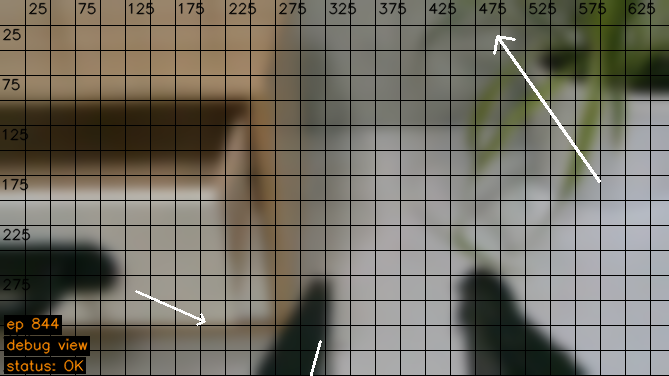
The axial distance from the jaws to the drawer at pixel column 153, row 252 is 12.9cm.
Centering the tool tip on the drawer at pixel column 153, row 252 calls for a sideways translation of 8.8cm left.
